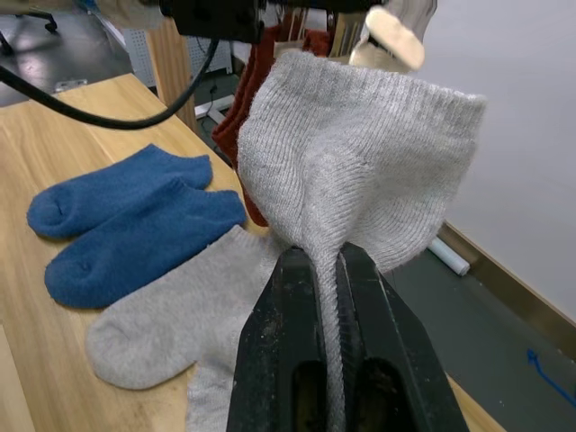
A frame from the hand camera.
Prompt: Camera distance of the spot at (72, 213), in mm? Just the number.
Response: 327

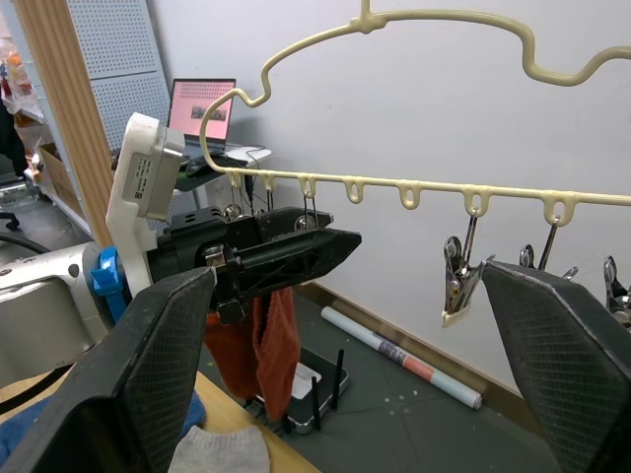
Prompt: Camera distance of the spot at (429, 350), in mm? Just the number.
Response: 1127

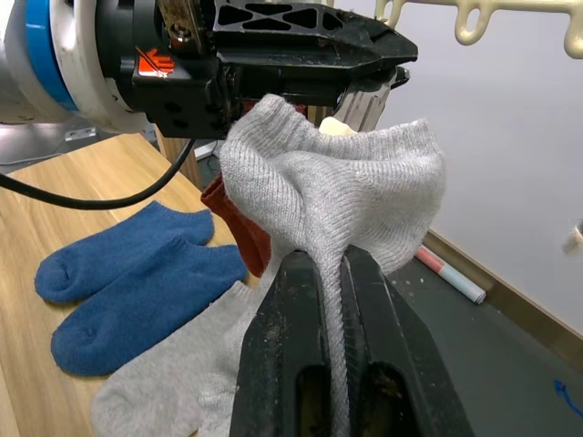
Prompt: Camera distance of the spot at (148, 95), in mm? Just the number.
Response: 119

